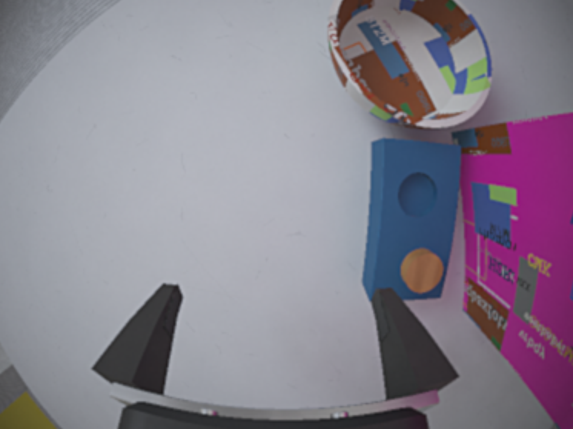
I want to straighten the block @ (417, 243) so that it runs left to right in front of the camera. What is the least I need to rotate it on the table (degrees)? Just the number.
89

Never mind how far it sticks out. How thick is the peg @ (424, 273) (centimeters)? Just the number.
2.2

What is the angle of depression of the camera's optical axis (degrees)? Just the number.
78

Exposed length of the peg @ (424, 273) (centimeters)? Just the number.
0.9

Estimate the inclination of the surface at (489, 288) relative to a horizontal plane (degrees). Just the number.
90

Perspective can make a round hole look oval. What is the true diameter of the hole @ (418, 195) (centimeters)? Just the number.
2.3

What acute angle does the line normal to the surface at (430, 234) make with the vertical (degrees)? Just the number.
0

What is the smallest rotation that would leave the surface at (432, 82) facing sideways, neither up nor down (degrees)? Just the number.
90

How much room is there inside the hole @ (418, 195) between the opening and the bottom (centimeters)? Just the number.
0.5

